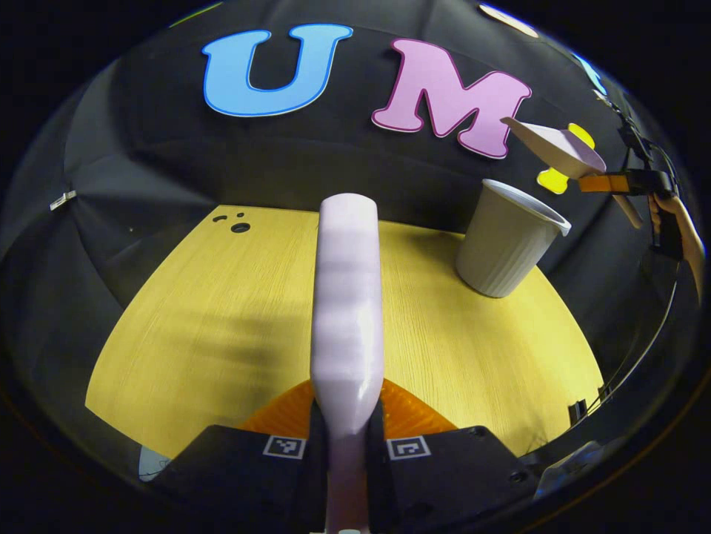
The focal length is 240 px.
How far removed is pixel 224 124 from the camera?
399mm

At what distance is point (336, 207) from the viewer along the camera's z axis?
139 millimetres

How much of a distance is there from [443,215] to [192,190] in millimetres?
729

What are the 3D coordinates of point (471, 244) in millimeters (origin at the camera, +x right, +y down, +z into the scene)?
(263, -59, 490)

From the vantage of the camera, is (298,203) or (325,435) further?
(298,203)

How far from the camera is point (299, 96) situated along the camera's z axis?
1.206ft

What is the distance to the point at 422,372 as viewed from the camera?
31.4 cm

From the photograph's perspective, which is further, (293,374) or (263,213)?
(263,213)

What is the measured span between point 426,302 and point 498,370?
204mm

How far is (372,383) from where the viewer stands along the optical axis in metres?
0.097

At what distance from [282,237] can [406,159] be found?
36.4 cm

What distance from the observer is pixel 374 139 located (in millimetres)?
467

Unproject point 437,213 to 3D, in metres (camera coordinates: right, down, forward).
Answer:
(0.233, -0.171, 0.630)

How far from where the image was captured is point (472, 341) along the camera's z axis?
0.372 meters

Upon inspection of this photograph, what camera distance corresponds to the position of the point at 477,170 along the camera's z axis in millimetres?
498

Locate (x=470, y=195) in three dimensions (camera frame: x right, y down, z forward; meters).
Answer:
(0.318, -0.223, 0.571)

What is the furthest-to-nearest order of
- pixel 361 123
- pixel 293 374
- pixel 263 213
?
pixel 263 213 > pixel 361 123 > pixel 293 374

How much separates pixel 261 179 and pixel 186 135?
26.4 cm

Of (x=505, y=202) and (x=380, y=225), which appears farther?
(x=380, y=225)

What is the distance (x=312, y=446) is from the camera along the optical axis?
63 millimetres

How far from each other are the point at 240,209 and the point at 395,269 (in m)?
0.495

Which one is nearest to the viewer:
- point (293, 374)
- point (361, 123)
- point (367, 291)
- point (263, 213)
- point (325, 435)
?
point (325, 435)

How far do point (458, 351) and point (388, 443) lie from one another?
1.134 feet
